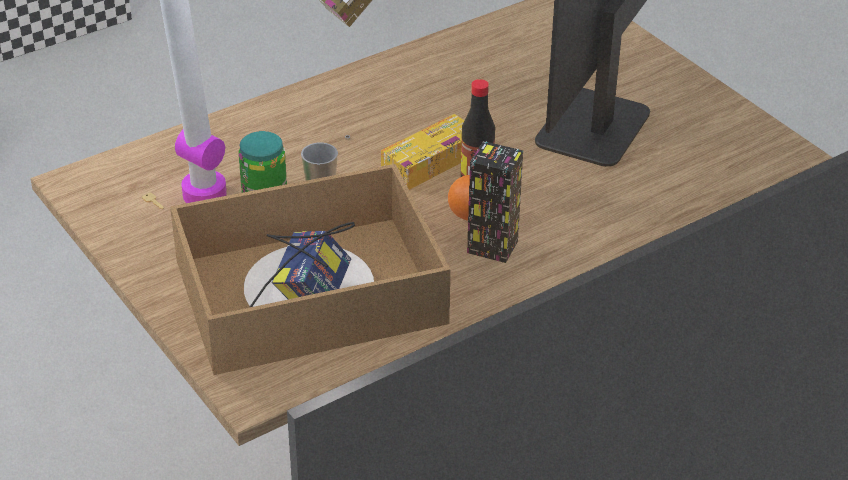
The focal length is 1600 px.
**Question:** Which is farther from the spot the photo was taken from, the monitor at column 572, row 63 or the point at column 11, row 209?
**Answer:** Between the monitor at column 572, row 63 and the point at column 11, row 209, the more distant from the lens is the point at column 11, row 209.

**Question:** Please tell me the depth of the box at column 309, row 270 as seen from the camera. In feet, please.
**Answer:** The distance between the lens and the box at column 309, row 270 is 8.5 ft.

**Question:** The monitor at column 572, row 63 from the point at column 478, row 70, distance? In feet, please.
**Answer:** Between the monitor at column 572, row 63 and the point at column 478, row 70, the distance is 1.5 ft.

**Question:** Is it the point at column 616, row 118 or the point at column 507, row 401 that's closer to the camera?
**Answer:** Of the point at column 616, row 118 and the point at column 507, row 401, the one in front from the camera's view is the point at column 507, row 401.

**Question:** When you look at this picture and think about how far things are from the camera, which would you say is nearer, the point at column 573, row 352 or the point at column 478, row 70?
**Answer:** Of the point at column 573, row 352 and the point at column 478, row 70, the lower depth value goes to the point at column 573, row 352.

